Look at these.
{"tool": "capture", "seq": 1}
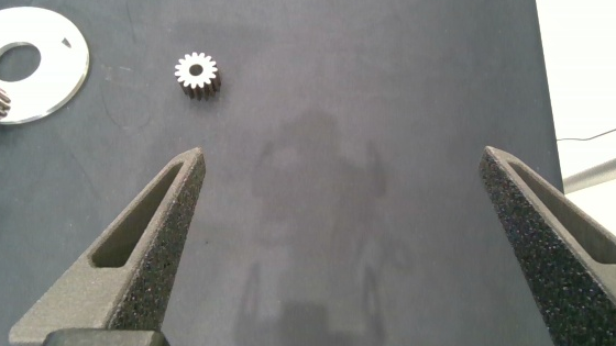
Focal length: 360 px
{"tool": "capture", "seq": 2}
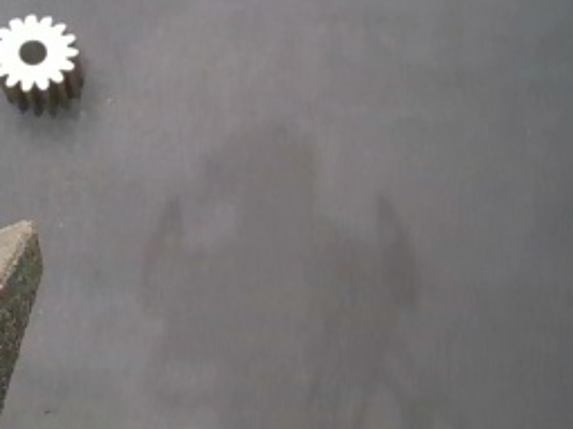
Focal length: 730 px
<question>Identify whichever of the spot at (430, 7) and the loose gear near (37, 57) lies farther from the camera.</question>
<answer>the spot at (430, 7)</answer>
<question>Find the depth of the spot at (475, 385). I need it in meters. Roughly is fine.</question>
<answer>roughly 0.36 m</answer>
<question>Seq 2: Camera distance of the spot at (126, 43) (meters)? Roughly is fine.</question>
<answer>roughly 0.40 m</answer>
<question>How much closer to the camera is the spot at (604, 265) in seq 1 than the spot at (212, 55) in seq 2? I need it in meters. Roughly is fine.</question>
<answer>0.33 m</answer>
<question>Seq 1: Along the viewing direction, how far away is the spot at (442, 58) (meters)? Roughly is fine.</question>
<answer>roughly 0.42 m</answer>
